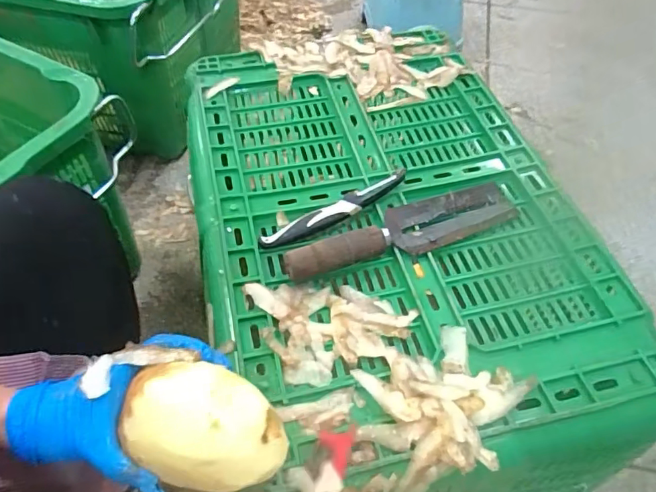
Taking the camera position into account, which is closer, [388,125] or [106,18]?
[388,125]

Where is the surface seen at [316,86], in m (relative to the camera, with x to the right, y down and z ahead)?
(-0.014, -0.209, 0.653)

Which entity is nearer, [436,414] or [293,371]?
[436,414]

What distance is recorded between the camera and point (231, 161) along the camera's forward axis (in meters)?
0.56

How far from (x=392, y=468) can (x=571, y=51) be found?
4.089 ft

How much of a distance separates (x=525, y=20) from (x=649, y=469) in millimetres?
1130

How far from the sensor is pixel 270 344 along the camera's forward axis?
0.42m

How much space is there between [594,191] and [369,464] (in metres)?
0.86

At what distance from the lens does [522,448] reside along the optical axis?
0.38m

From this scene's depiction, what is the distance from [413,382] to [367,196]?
205 mm

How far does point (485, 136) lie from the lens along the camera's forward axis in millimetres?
587

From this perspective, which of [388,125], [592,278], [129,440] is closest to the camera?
[129,440]

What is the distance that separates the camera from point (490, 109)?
60.4cm

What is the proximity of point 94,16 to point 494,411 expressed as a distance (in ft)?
2.56

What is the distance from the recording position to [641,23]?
135.3cm

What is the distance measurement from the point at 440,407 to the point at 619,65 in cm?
122.0

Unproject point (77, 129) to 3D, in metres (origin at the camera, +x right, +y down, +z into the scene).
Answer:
(-0.293, -0.137, 0.584)

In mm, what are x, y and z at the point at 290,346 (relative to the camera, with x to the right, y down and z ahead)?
(-32, 85, 424)

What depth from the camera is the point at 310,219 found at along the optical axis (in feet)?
1.63

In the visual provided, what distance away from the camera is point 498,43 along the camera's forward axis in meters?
1.31

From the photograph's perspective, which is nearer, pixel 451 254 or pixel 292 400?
pixel 292 400

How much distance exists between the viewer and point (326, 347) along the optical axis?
1.411 feet

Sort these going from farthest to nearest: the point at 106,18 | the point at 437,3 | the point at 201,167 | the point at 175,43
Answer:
the point at 437,3 → the point at 175,43 → the point at 106,18 → the point at 201,167
